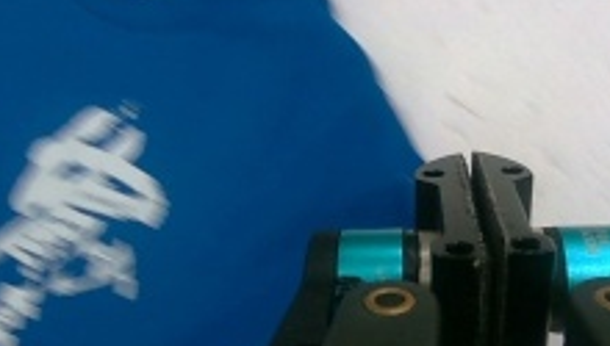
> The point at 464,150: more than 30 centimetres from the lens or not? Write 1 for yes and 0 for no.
0
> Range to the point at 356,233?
The point at 356,233 sits about 9.4 centimetres away.
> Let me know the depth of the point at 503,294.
8.2 centimetres from the camera.
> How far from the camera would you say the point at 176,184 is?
Somewhere near 21.1 centimetres.
